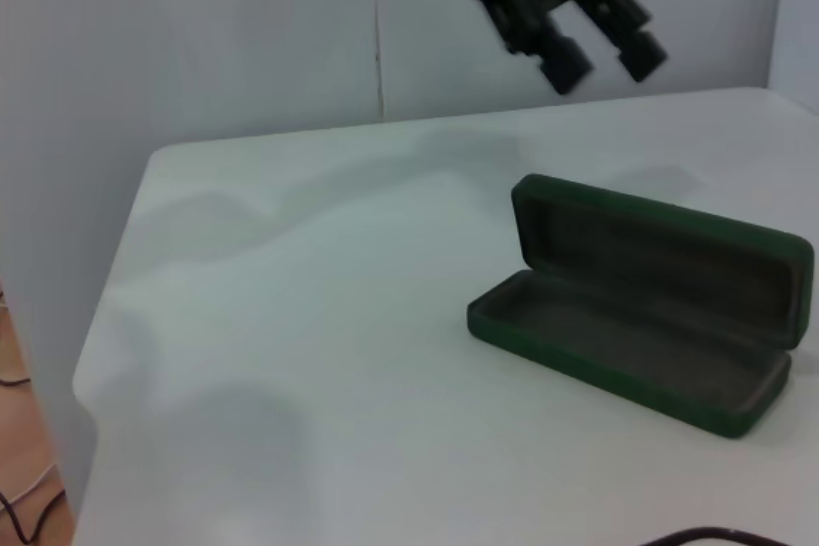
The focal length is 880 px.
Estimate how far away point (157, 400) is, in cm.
48.7
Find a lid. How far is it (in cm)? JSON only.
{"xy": [734, 276], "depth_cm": 46.0}
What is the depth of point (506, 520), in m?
0.397
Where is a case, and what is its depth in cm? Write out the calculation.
Position in the image: (671, 307)
Edge pixels: (609, 391), (679, 208)
Size in the image = sqrt((679 - 609)**2 + (391 - 208)**2) = 196 px
Actual size ~ 10.4 cm
Depth = focal length * actual size / size in the image = 880 * 10.4 / 196 = 46.7 cm
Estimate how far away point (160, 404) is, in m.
0.485
